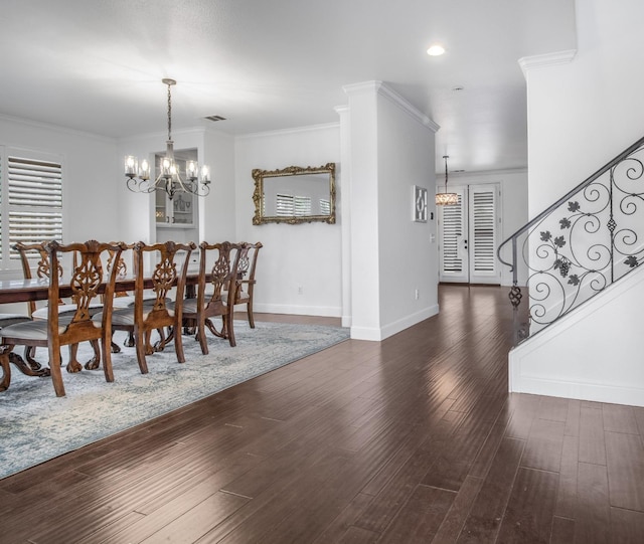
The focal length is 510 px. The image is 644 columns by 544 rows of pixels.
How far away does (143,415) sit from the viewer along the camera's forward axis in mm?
2945

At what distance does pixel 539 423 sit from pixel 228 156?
228 inches

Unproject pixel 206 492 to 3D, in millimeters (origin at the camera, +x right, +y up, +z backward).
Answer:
(-453, -866, -2020)

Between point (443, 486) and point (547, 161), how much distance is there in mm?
3194

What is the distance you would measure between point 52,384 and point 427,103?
4.64 m

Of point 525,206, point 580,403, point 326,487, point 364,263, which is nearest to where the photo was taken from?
point 326,487

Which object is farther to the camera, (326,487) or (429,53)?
(429,53)

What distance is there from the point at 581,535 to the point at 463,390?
1.73 m

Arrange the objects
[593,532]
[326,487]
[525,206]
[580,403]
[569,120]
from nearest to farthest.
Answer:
1. [593,532]
2. [326,487]
3. [580,403]
4. [569,120]
5. [525,206]

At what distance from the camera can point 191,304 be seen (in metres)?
4.67

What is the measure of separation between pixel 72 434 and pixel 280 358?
196 cm

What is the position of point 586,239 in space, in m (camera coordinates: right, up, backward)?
(2.10, 0.26, -4.09)

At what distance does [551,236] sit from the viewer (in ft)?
13.9

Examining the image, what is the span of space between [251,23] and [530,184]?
2.59 meters

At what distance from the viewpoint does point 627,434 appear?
102 inches

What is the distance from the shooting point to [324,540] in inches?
65.8

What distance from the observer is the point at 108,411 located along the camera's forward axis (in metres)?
3.02

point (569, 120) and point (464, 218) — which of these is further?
point (464, 218)

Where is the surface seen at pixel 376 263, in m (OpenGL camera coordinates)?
(0.55, 0.08, -5.18)

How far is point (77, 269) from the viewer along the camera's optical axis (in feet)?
11.0

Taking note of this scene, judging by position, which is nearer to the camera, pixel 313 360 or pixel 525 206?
pixel 313 360

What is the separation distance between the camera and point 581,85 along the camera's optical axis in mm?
4168

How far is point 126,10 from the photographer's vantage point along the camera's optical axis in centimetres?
339
